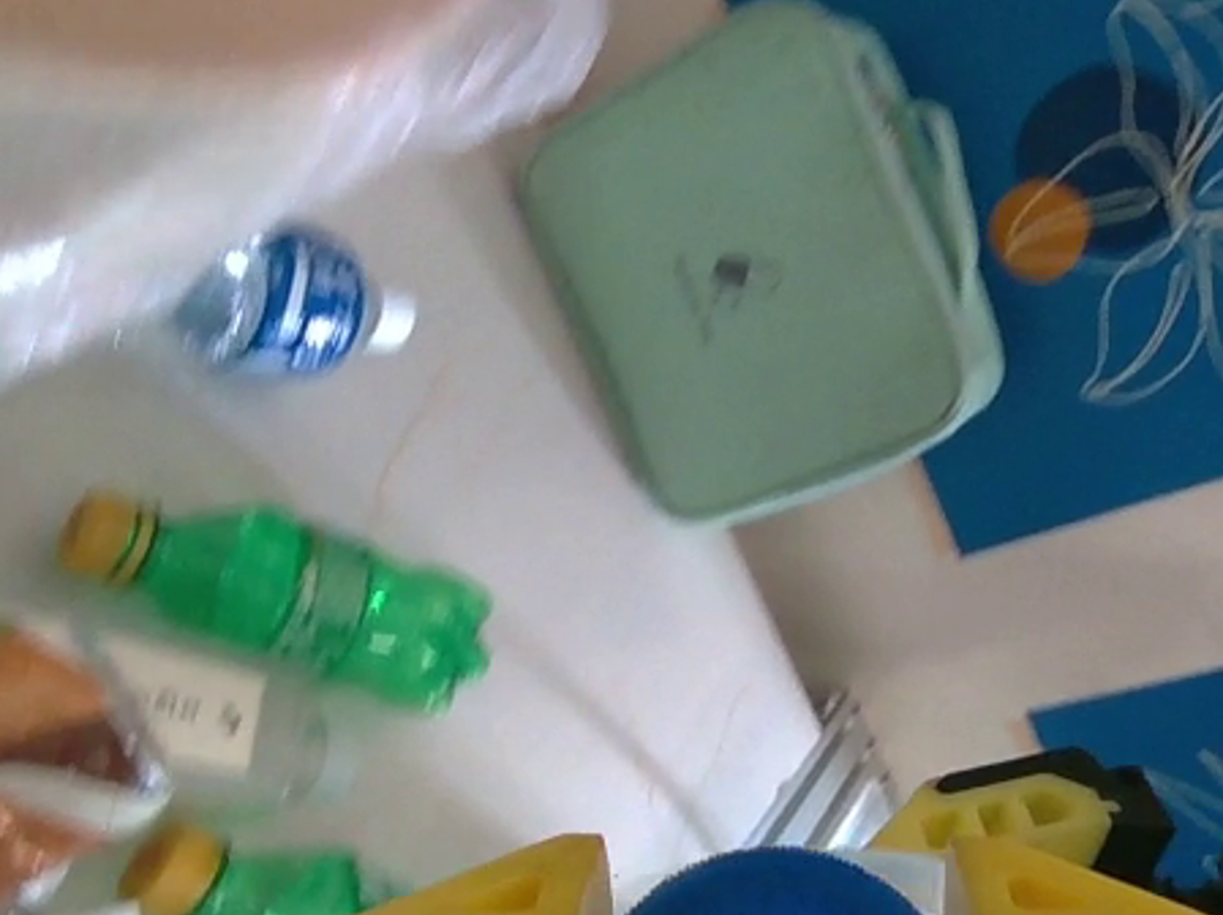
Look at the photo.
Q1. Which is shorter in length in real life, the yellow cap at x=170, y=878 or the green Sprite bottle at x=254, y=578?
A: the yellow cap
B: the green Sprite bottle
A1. A

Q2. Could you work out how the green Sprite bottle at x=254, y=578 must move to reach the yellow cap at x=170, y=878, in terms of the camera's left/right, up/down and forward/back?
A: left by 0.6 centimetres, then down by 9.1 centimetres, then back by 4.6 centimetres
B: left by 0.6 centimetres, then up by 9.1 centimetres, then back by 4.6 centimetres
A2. A

